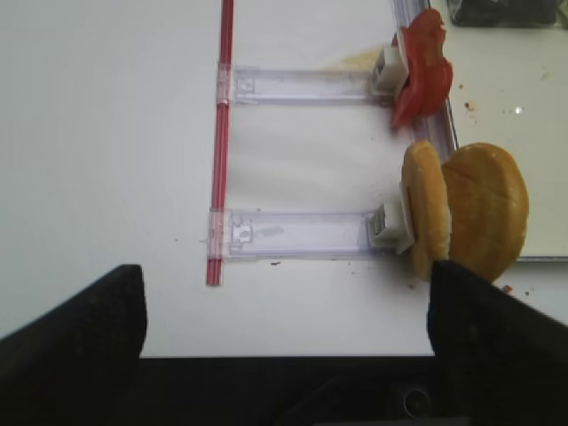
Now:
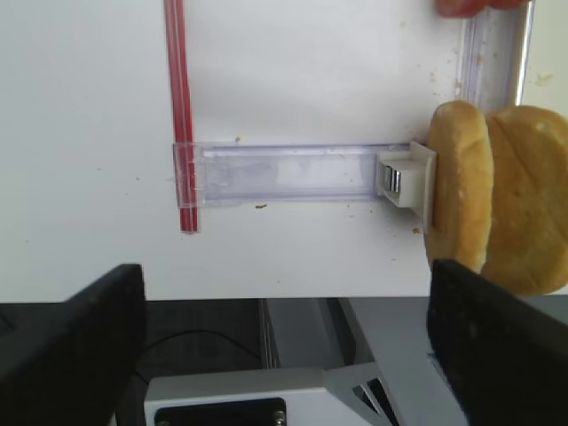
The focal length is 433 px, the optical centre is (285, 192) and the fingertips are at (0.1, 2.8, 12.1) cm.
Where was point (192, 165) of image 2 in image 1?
[221, 224]
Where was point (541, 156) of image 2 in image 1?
[476, 162]
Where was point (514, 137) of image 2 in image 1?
[456, 165]
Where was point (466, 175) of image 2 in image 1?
[425, 170]
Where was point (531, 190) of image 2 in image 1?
[475, 186]
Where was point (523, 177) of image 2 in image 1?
[469, 183]
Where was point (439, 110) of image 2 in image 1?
[405, 153]
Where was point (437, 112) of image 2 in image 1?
[404, 155]
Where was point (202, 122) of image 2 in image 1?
[233, 197]
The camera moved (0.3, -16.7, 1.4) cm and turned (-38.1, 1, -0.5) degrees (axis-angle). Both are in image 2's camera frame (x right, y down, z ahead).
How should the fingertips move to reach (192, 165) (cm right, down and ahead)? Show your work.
Match in image 1: (221, 224)
Lens distortion: small
With the camera's turn undone = (221, 224) rotated by (38.1, -1, 0.5) degrees = (200, -100)
Parallax in y = -100 - 165 = -265 px
Pixels from centre = -100 - 192 = -292 px
Depth = (focal length * move down - pixels from centre * move ahead) / parallax = (433 * (-16.7) - (-292) * 1.4) / (-265) = (-7231.1 - (-408.8)) / (-265) = -6822.3 / (-265) = 25.7 cm
Right of the camera = (x - centre x) * depth / focal length = (192 - 285) * 25.7 / 433 = -5.5 cm
Down from the camera = (y - centre y) * depth / focal length = (165 - 192) * 25.7 / 433 = -1.6 cm
Offset = (right, down, depth) - fingertips = (-5.5, -1.6, 25.7) - (0.1, 2.8, 12.1) = (-5.6, -4.4, 13.6) cm
Would the fingertips close on that exact spot? no
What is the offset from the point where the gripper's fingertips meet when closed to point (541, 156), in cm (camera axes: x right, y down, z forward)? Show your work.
Match in image 1: (476, 162)
Lens distortion: small
With the camera's turn undone = (476, 162) rotated by (38.1, -1, 0.5) degrees = (532, -194)
Parallax in y = -194 - 156 = -350 px
Pixels from centre = -194 - 192 = -386 px
Depth = (focal length * move down - pixels from centre * move ahead) / parallax = (433 * (-16.7) - (-386) * 1.4) / (-350) = (-7231.1 - (-540.4)) / (-350) = -6690.7 / (-350) = 19.1 cm
Right of the camera = (x - centre x) * depth / focal length = (541 - 285) * 19.1 / 433 = 11.3 cm
Down from the camera = (y - centre y) * depth / focal length = (156 - 192) * 19.1 / 433 = -1.6 cm
Offset = (right, down, depth) - fingertips = (11.3, -1.6, 19.1) - (0.1, 2.8, 12.1) = (11.2, -4.4, 7.0) cm
Would the fingertips close on that exact spot? no
